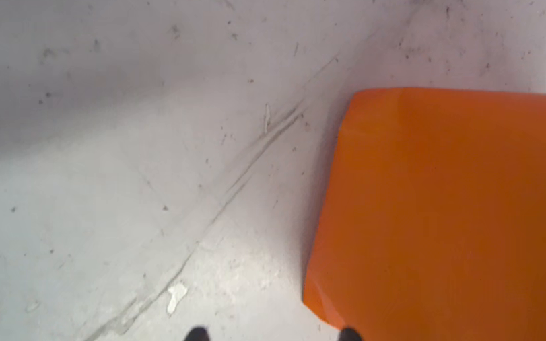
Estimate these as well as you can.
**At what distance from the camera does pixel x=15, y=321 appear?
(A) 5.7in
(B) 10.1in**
A

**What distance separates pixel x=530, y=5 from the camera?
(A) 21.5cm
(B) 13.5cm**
A

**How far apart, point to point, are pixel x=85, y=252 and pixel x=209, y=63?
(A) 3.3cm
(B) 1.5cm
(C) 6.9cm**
C

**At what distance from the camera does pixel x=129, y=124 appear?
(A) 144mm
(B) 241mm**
A

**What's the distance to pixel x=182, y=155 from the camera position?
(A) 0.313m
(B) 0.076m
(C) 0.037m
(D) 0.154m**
D

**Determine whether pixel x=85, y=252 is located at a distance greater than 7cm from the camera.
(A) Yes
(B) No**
A

